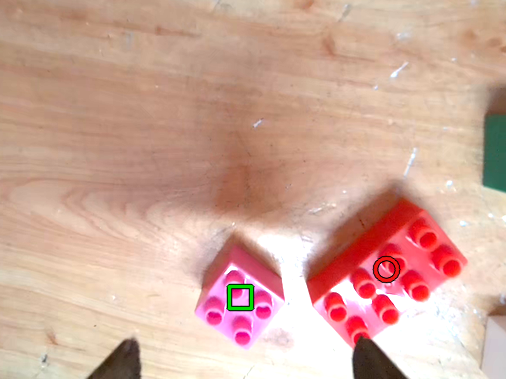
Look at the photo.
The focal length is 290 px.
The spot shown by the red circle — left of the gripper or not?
nope
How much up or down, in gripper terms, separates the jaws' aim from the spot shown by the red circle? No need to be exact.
Approximately 2 millimetres up.
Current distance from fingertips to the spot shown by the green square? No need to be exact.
35 millimetres, roughly.
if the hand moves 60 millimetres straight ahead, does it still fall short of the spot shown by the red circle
nope
